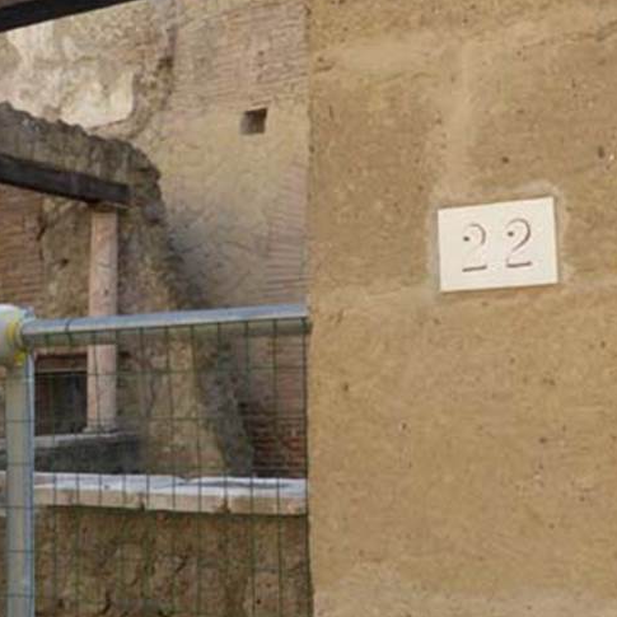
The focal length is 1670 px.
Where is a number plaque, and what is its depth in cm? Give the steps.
Pixel: (498, 244)
Edges: (439, 256), (556, 234)
Size in pixels = √((556 − 439)² + (256 − 234)²) = 119 px
Actual size ≈ 16.1 cm
Depth = focal length × actual size ÷ size in pixels = 1670 × 16.1 ÷ 119 = 225.9 cm
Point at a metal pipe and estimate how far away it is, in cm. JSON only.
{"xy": [162, 325], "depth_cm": 260.9}
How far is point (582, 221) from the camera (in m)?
2.216
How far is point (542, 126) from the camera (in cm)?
224.8
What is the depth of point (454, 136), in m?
2.294
